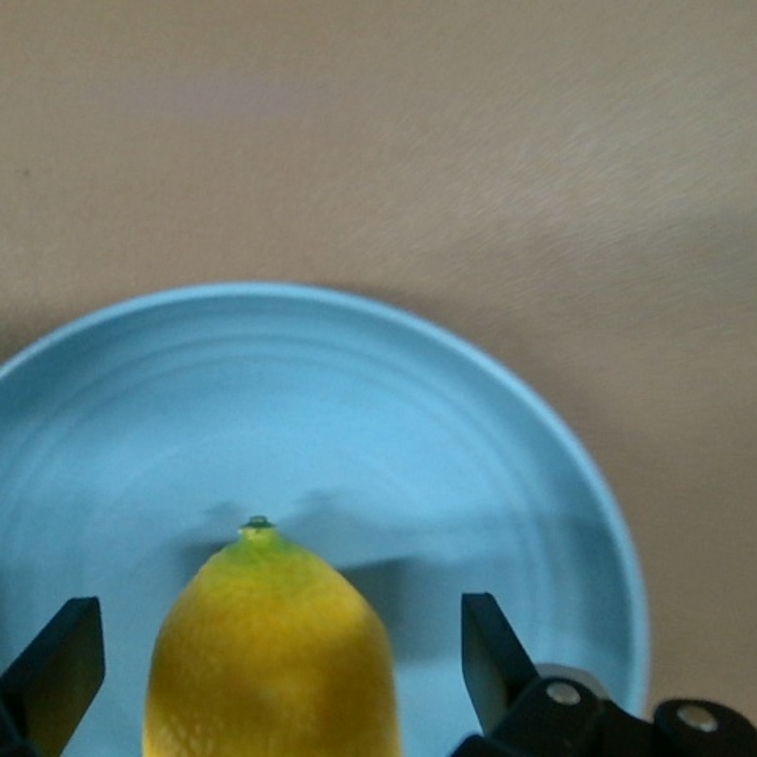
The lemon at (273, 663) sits 4 centimetres from the gripper's fingertips.
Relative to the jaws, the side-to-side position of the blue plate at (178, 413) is 3 centimetres to the left.
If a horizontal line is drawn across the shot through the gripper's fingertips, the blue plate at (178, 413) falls above it.
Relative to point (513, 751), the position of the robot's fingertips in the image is higher.
